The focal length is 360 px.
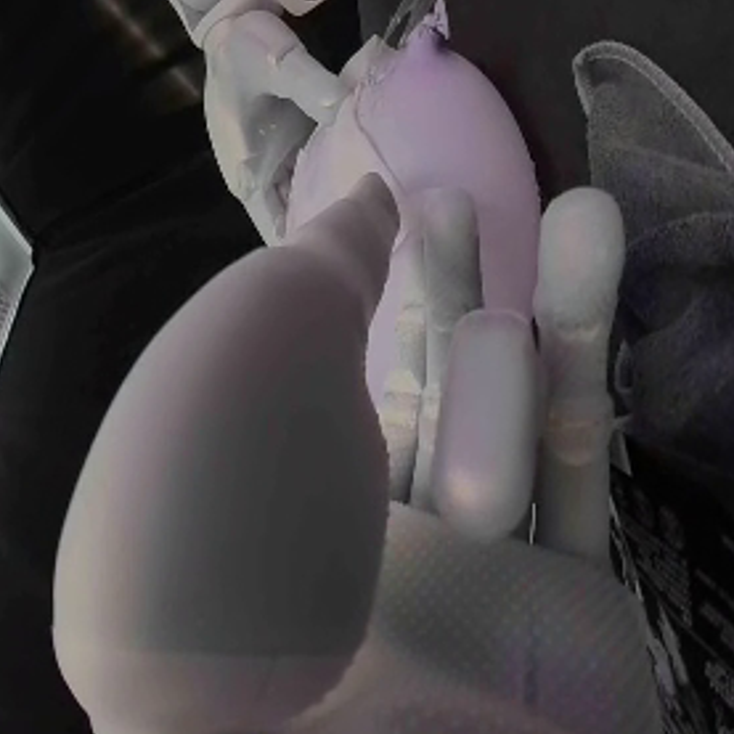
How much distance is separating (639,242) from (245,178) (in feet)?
0.765

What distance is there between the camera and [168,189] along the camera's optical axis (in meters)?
1.085

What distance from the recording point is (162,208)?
1.061 m

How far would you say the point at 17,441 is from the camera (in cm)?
84.6

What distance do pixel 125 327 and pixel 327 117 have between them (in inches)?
40.93

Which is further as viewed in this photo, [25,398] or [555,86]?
[25,398]

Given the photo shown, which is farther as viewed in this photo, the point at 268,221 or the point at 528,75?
the point at 268,221

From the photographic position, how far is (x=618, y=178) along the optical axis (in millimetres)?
102

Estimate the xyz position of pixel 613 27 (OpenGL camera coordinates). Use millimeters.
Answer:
(99, 101, -96)

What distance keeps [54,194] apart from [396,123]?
1561 mm

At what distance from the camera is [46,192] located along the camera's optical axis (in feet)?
3.209

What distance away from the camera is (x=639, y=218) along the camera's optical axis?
0.097 meters

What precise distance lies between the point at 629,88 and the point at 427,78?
81 millimetres

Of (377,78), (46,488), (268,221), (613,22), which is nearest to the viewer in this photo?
(613,22)

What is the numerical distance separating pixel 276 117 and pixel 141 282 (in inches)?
38.77

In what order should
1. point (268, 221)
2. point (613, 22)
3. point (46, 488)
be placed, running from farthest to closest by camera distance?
point (46, 488) → point (268, 221) → point (613, 22)

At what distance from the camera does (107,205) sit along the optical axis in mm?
1117

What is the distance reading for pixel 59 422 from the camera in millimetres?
851

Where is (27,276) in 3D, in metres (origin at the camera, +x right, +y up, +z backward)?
(-1.458, 0.284, -1.102)

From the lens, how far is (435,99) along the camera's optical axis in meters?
0.131

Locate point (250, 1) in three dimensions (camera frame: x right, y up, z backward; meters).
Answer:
(-0.074, 0.193, -0.180)

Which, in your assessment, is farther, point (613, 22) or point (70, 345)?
point (70, 345)

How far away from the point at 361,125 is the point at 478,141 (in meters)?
0.049
